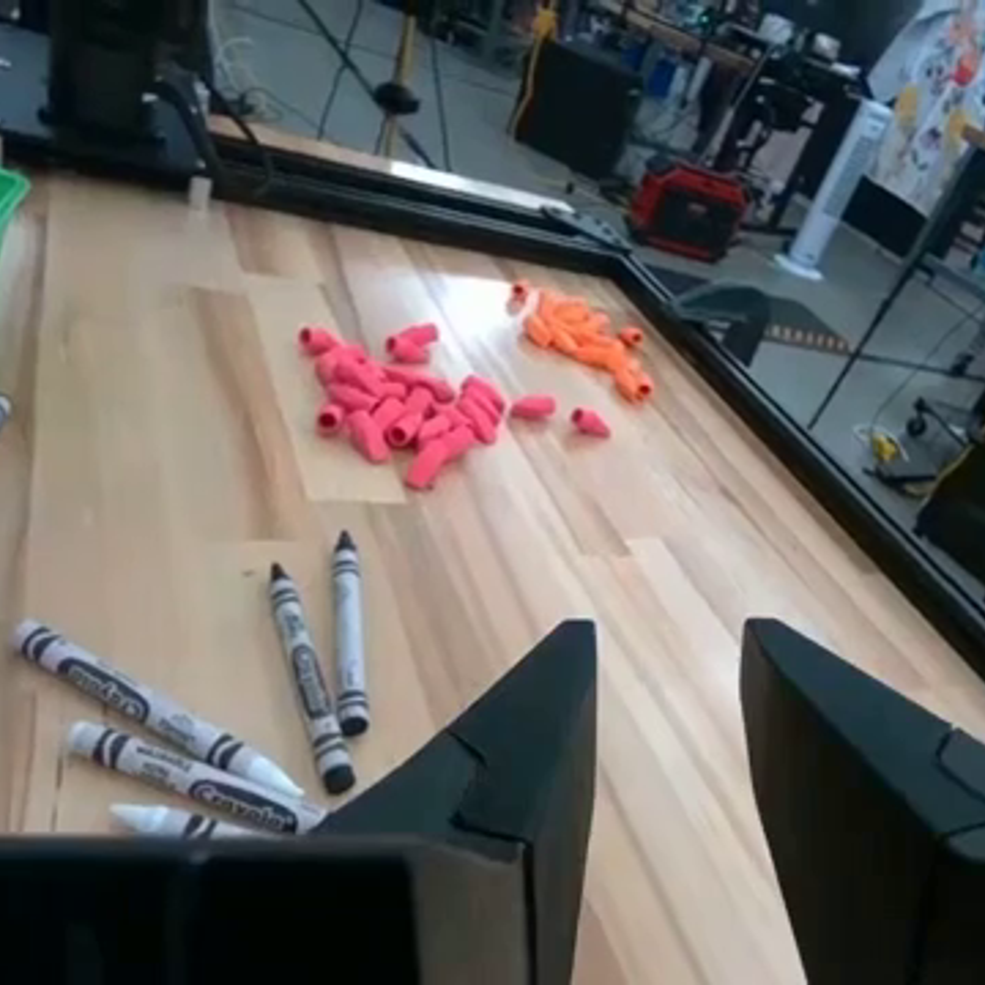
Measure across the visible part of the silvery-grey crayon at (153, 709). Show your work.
Real size ≈ 9.1 cm
Edges: (18, 632), (302, 796)
Size in pixels = √((302 - 18)² + (796 - 632)²) = 328 px
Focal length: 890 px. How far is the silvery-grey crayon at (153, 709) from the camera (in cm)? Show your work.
Depth = focal length × real size / size in pixels = 890 × 9.1 / 328 = 24.7 cm
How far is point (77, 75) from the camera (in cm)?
49.4
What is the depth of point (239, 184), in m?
0.55
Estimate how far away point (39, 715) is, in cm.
23.0
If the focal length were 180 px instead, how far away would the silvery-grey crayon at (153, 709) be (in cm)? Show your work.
Depth = focal length × real size / size in pixels = 180 × 9.1 / 328 = 5.0 cm
